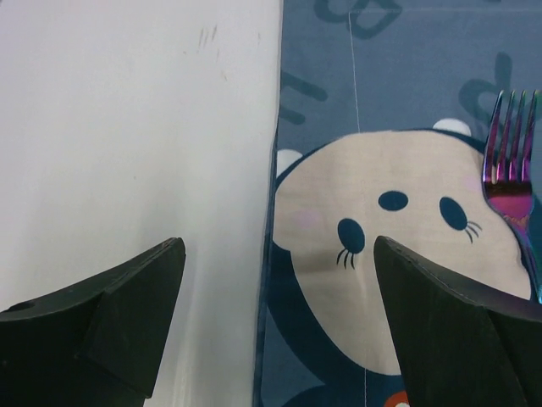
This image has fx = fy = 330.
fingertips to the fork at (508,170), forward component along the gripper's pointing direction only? 0.053 m
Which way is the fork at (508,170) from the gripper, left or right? right
